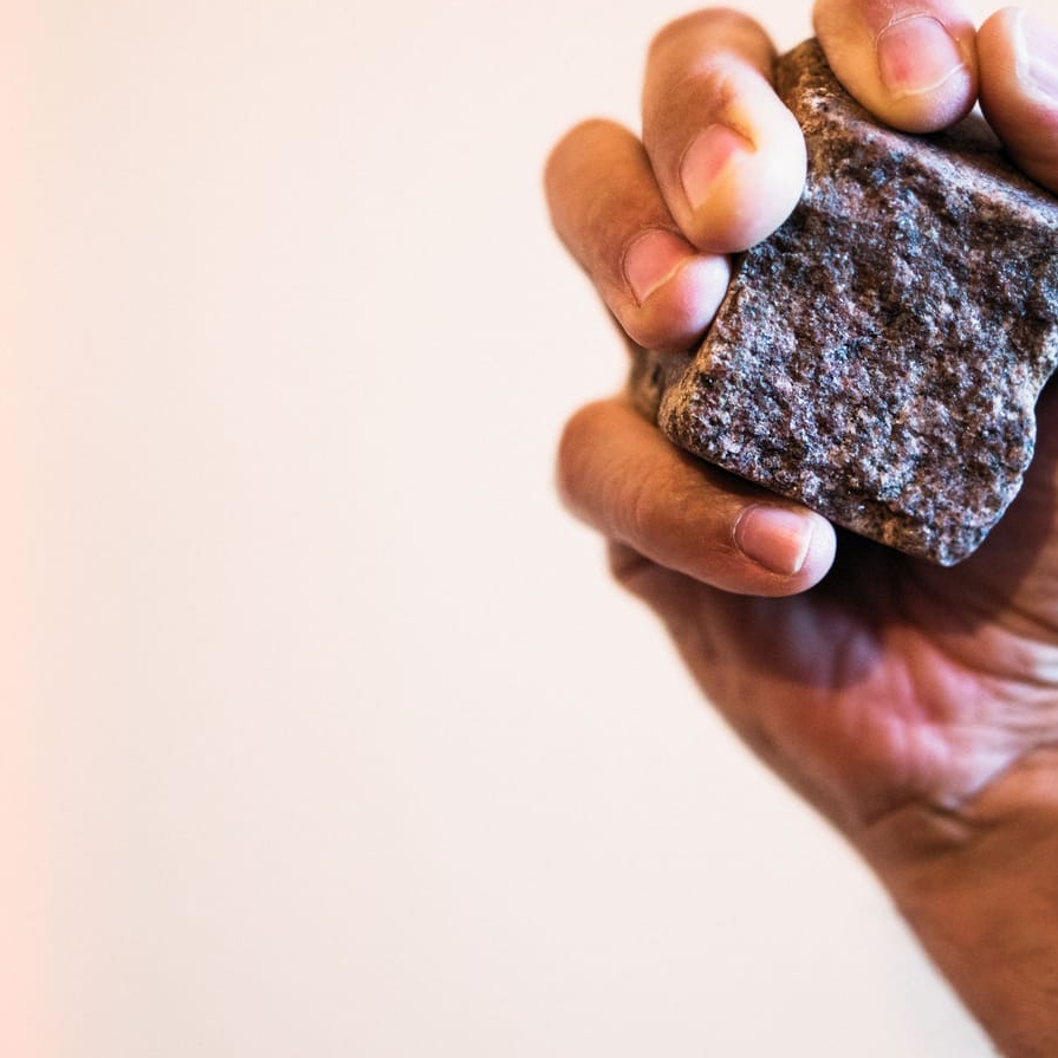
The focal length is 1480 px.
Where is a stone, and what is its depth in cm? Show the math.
Location: (891, 328)
Edge pixels: (800, 500), (991, 131)
Span in the image = sqrt((991 - 800)**2 + (500 - 131)**2) = 416 px
Real span ~ 7.0 cm
Distance from the camera = focal length * real span / span in the image = 1480 * 7.0 / 416 = 24.9 cm
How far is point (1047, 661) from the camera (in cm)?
30.2
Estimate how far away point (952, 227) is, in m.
0.24
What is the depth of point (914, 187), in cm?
24.2
